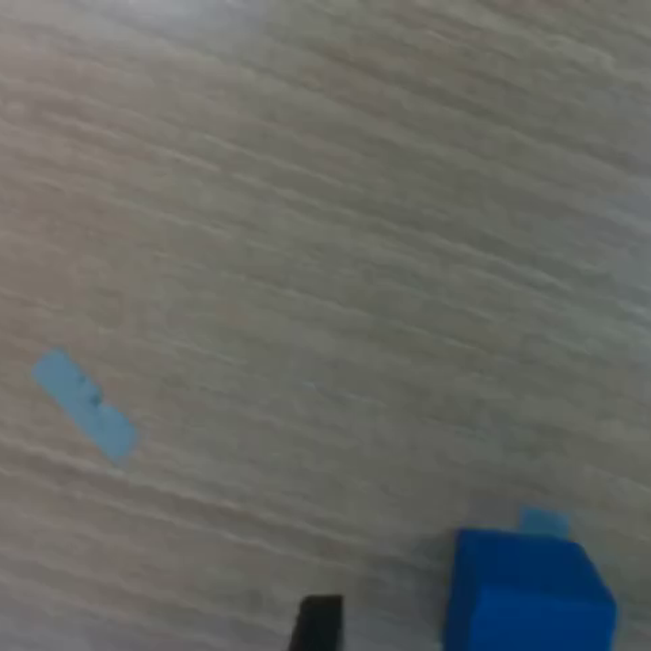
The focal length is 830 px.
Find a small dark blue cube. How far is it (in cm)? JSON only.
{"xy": [529, 593], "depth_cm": 14.2}
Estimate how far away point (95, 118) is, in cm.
15.1
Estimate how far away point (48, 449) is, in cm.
15.9
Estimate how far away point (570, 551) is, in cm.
16.3
